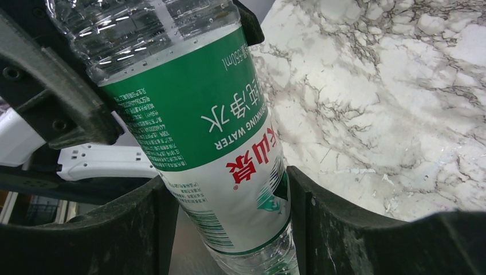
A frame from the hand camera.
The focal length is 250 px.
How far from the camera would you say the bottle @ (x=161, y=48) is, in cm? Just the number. 7.3
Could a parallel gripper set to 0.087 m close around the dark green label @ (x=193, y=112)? Yep
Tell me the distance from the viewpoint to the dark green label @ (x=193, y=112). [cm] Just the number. 8.2
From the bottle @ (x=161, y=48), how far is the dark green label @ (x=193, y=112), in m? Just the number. 0.021
